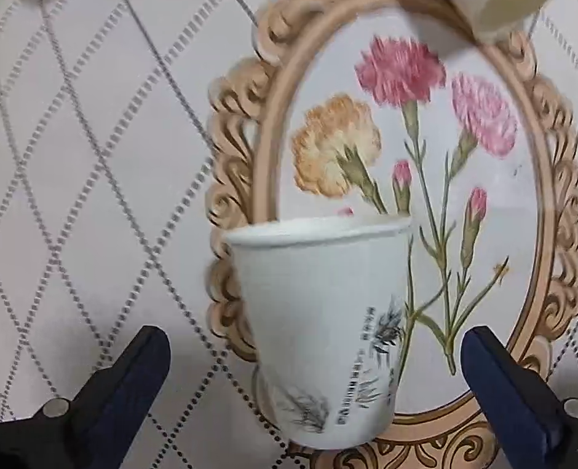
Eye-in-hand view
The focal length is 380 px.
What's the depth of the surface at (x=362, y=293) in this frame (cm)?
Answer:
Around 12 cm.
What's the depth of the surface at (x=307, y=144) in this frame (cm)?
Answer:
Around 19 cm.
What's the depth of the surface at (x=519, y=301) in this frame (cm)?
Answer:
Around 18 cm.
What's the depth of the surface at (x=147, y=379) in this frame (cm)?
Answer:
Around 10 cm.
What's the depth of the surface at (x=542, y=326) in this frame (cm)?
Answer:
Around 18 cm.
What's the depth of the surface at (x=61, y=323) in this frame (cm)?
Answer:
Around 19 cm.
